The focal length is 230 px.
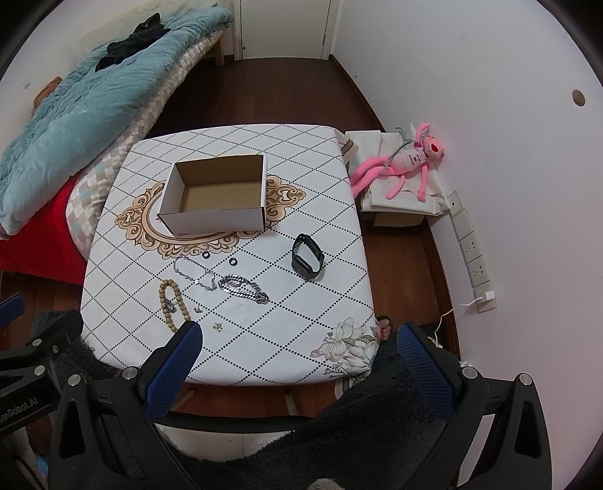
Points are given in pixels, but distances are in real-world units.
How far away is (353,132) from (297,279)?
2.646 feet

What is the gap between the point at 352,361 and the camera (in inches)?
12.83

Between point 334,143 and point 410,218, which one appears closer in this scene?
point 334,143

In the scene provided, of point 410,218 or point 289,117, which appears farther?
point 289,117

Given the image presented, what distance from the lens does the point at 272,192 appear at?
0.433 m

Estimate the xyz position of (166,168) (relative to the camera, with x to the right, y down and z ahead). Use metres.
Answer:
(-0.306, -0.199, 0.442)

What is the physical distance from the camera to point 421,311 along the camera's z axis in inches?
32.06

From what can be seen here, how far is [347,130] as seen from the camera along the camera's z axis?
3.983 ft

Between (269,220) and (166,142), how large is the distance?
37.8 centimetres

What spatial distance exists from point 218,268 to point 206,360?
14.9 centimetres

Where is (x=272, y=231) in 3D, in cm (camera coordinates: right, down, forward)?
(-4.8, -4.2, 40.0)

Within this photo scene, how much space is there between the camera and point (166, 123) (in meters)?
1.144

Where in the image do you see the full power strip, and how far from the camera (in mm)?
(471, 249), 636 mm

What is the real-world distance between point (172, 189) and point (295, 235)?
240 mm

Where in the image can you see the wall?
(577,97)

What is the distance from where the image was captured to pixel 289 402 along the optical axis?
22.38 inches

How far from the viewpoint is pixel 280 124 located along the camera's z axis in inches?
20.56

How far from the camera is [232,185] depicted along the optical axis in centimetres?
43.1

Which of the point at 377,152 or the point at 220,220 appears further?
the point at 377,152
